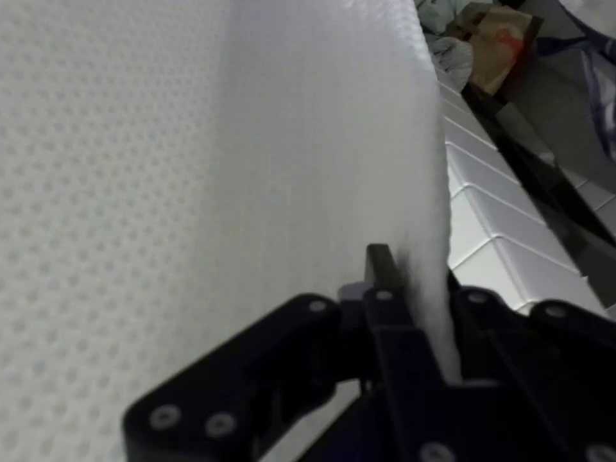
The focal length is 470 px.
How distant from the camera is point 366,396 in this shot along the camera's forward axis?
0.304 ft

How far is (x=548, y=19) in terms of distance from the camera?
1092 millimetres

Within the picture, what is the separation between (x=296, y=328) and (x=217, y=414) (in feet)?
0.097

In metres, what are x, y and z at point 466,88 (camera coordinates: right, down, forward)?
(0.385, -0.345, 1.127)

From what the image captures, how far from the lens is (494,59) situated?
112.4 centimetres

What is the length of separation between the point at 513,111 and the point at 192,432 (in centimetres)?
120.5

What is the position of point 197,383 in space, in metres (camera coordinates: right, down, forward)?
(-0.021, 0.030, 0.092)

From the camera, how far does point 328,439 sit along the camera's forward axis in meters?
0.082

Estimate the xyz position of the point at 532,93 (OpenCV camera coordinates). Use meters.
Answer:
(0.554, -0.340, 1.145)

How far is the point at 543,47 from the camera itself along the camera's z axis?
107.6 centimetres

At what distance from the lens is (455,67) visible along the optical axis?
99.9 centimetres

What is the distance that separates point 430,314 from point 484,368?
0.040 metres

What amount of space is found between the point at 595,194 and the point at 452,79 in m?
0.390

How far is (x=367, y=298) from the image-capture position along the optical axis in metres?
0.126

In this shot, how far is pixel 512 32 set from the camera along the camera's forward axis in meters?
1.108

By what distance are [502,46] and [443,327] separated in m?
1.162

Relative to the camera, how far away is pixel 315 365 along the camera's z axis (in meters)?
0.120

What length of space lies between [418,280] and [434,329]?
0.84 inches
